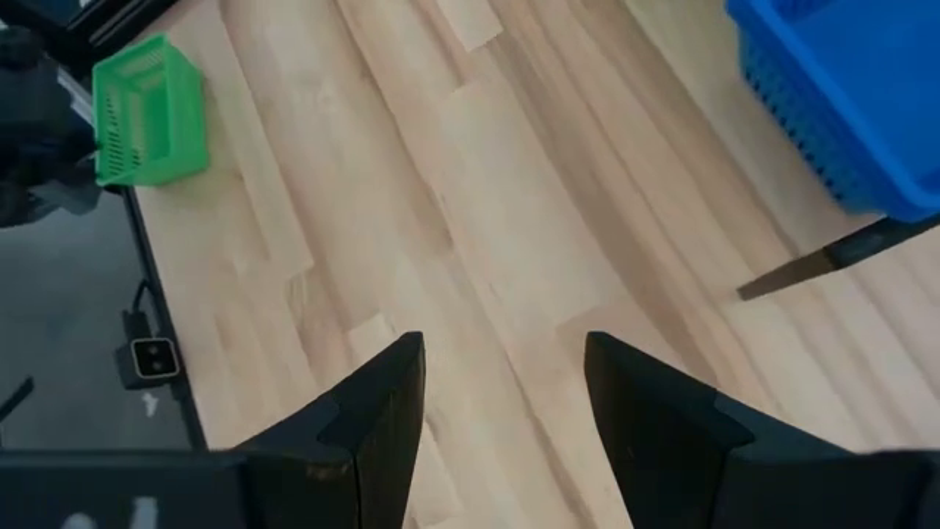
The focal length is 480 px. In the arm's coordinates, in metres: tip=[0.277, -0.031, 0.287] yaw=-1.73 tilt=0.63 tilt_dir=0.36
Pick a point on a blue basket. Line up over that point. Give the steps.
Blue basket: pixel (840, 56)
Where the gripper would land: (605, 354)
Error right in the picture: about 0.121 m
Error up in the picture: about 0.131 m
Picture right, in the arm's axes = (cos(yaw), sin(yaw)) = (cos(-1.73), sin(-1.73)) = (-0.159, -0.987)
Picture up, in the arm's axes = (-sin(yaw), cos(yaw)) = (0.987, -0.159)
Move = error right * picture right + error up * picture up = 0.121 * (-0.159, -0.987) + 0.131 * (0.987, -0.159) = (0.110, -0.140) m
New position = tip + move = (0.277, -0.031) + (0.110, -0.140) = (0.387, -0.171) m
Length of the move = sqrt(0.110^2 + (-0.140)^2) = 0.178 m
Already lined up (within 0.02 m)? 0.178 >= 0.02, so no
